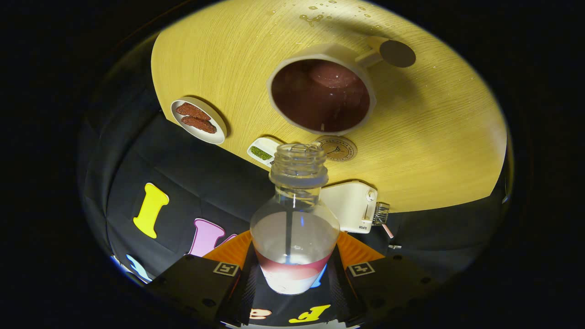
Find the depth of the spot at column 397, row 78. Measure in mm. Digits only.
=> 118
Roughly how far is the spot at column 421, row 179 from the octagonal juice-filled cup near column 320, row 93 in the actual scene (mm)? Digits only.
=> 372
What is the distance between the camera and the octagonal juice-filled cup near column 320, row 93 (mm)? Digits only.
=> 161
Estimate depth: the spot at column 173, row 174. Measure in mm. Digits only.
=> 518
